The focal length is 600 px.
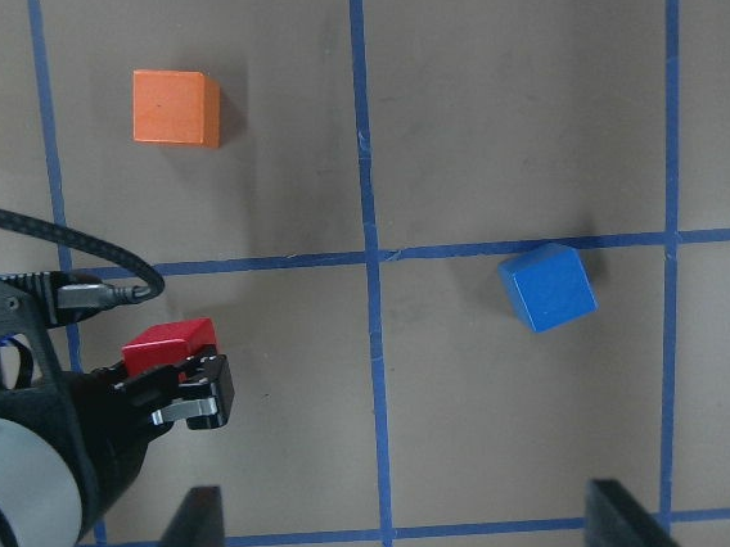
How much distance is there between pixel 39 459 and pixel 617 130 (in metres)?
0.44

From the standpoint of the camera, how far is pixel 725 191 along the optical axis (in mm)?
473

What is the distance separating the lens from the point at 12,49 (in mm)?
452

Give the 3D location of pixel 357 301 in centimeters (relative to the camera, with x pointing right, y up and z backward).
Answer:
(-0.6, -2.2, -48.1)

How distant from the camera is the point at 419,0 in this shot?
45.1 centimetres

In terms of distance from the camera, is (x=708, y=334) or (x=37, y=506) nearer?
(x=37, y=506)

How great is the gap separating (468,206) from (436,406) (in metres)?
0.17

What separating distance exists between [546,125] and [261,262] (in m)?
0.25

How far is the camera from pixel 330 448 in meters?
0.50

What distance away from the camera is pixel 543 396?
493 mm

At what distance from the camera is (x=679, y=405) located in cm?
49.6

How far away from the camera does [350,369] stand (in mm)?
489

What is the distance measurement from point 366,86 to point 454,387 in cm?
24.9

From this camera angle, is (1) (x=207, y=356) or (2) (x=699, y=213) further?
(2) (x=699, y=213)

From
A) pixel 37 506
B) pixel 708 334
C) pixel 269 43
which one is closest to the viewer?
pixel 37 506

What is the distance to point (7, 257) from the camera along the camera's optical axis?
473mm

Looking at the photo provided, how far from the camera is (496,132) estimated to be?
1.525 feet

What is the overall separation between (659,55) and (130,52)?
0.40m

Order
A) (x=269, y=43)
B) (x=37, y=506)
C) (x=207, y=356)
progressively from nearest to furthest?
1. (x=37, y=506)
2. (x=207, y=356)
3. (x=269, y=43)

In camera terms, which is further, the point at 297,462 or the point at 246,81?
the point at 297,462

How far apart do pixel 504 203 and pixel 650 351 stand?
172mm

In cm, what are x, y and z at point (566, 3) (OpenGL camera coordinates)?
(15.1, 20.3, -45.3)

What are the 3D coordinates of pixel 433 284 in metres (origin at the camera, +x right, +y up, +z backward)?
(0.055, -0.009, -0.480)
